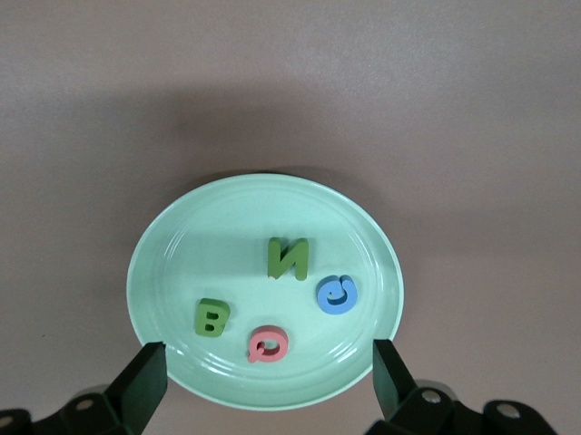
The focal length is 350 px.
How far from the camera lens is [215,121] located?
0.23 meters

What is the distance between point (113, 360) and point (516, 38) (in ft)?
1.27

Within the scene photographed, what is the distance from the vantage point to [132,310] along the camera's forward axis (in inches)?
9.84

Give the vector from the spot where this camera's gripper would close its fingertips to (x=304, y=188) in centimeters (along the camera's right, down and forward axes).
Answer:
(1.9, -8.0, 6.6)

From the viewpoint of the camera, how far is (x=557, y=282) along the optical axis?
27.7cm

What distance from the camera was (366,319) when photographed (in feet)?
0.91

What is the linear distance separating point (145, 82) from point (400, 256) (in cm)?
21.8

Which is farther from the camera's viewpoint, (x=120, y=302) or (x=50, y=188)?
(x=120, y=302)

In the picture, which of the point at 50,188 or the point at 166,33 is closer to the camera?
the point at 166,33

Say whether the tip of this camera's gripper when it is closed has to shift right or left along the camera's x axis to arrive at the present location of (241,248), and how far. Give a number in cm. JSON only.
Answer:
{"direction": "left", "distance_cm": 2.7}

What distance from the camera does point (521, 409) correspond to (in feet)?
0.31

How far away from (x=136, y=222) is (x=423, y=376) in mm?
273

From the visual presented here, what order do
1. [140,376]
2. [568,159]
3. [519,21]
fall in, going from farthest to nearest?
[568,159], [519,21], [140,376]

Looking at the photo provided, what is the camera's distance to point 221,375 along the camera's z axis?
293mm

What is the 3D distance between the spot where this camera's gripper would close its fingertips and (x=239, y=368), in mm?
153

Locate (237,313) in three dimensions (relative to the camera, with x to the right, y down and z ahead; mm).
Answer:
(-44, 76, 281)

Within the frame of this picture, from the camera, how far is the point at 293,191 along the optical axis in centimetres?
24.1

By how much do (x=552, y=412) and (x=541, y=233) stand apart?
0.19m

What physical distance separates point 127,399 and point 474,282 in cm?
25.6

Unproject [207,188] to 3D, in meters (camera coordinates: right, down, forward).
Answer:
(-0.054, -0.019, 0.222)

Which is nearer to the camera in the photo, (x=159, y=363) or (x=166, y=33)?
(x=159, y=363)

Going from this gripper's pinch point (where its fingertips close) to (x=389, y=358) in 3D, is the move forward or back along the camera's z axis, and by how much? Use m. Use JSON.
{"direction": "back", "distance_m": 0.035}

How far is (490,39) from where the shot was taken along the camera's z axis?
0.713ft

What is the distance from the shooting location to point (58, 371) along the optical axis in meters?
0.30

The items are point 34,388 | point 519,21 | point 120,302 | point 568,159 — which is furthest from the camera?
point 34,388

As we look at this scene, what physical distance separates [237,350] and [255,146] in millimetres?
169

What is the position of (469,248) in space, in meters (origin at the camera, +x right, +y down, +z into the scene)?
(0.135, 0.023, 0.266)
